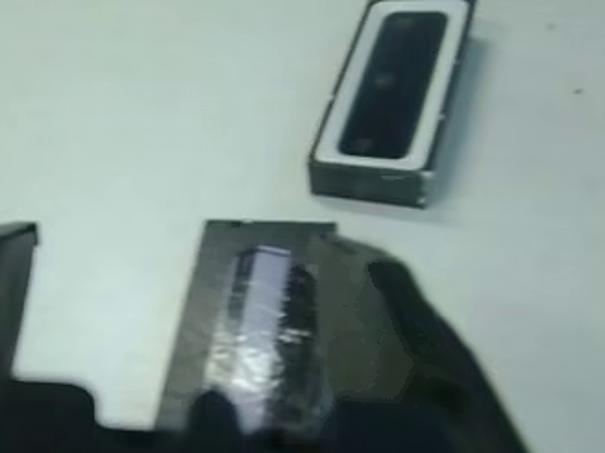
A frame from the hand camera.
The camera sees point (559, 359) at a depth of 8.2 in.
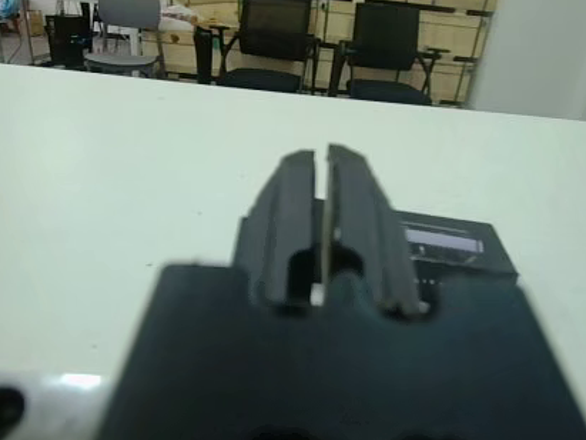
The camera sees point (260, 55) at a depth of 105.1 in.
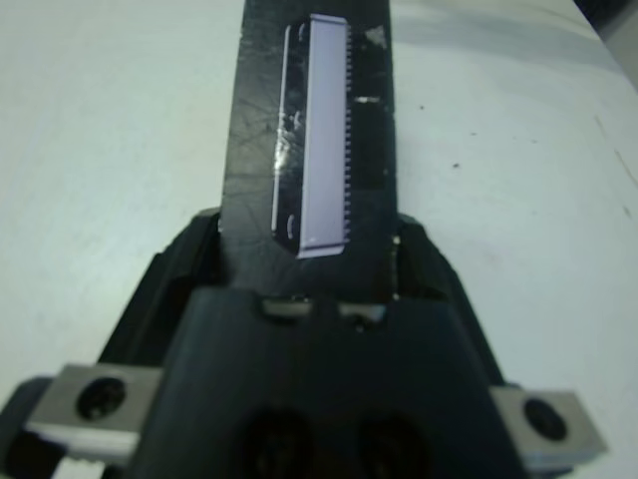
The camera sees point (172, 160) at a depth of 5.0 in.
